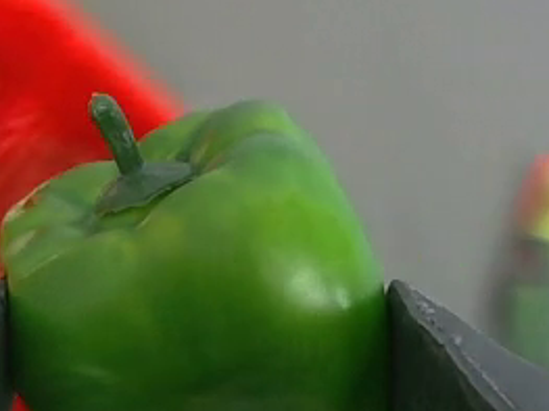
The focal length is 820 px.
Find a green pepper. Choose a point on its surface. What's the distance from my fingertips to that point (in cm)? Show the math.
Where the fingertips would meet: at (199, 302), depth ≈ 14.9 cm
Green pepper: at (199, 305), depth ≈ 12.2 cm
Ahead = object depth − fingertip depth = 12.2 − 14.9 = -2.7 cm
Right of the fingertips ≈ 0.0 cm
Down from the fingertips ≈ -0.3 cm
Distance = √(ahead² + right² + down²) = √((-2.7)² + 0.0² + (-0.3)²) = 2.7 cm
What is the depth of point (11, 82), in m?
0.429
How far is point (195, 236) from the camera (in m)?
0.124
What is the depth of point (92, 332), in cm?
12.5
